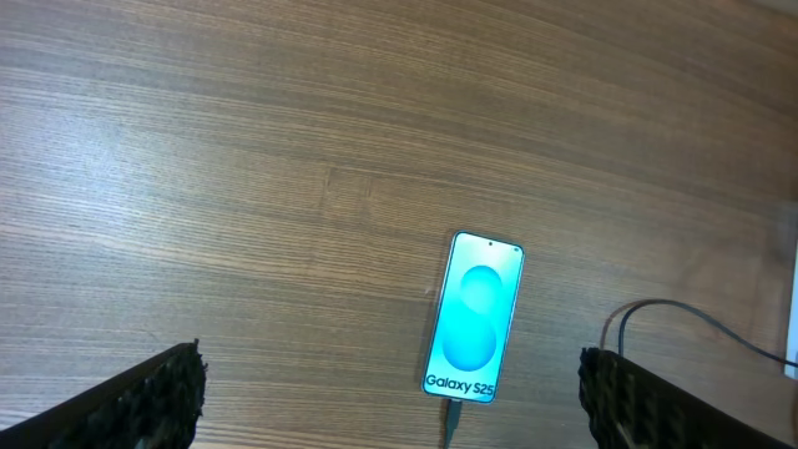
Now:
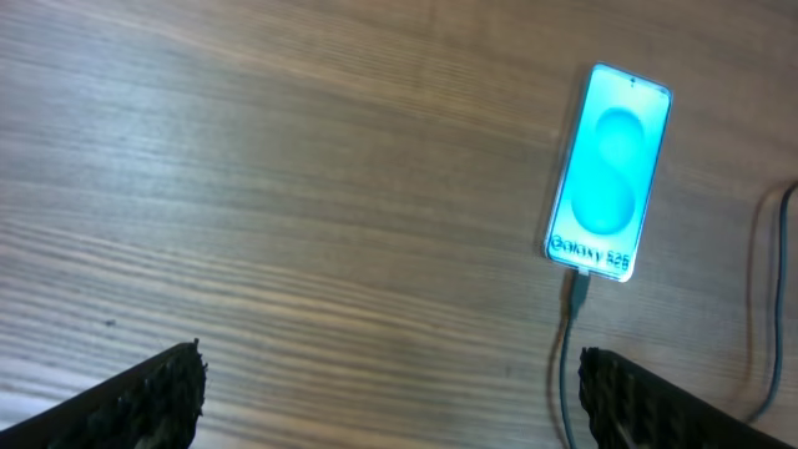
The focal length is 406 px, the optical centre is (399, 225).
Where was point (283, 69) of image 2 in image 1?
[199, 260]
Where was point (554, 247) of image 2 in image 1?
[429, 385]
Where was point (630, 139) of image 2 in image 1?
[490, 288]
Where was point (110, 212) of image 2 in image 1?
[56, 391]
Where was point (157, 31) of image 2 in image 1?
[95, 241]
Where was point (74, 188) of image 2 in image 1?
[25, 375]
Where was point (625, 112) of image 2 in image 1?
[485, 268]
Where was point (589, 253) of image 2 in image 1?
[459, 387]
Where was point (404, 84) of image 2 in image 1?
[299, 262]
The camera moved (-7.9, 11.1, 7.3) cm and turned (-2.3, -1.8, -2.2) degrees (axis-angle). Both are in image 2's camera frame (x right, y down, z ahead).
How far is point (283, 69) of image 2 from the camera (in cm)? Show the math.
Match in image 1: (199, 260)
Lens distortion: small
With the camera's turn undone = (199, 260) rotated by (2.3, 1.8, 2.2) degrees = (214, 236)
Shift in y = 236 − 69 = 167 px
Pixels from centre = 236 − 225 = 11 px
Depth = (focal length × move down − pixels from centre × move ahead) / shift = (406 × 11.1 − 11 × 7.3) / 167 = (4506.6 − 80.3) / 167 = 4426.3 / 167 = 26.5 cm
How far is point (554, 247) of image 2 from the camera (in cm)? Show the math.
Match in image 1: (429, 385)
Lens distortion: small
With the camera's turn undone = (429, 385) rotated by (2.3, 1.8, 2.2) degrees = (436, 368)
Shift in y = 368 − 247 = 121 px
Pixels from centre = 368 − 225 = 143 px
Depth = (focal length × move down − pixels from centre × move ahead) / shift = (406 × 11.1 − 143 × 7.3) / 121 = (4506.6 − 1043.9) / 121 = 3462.7 / 121 = 28.6 cm
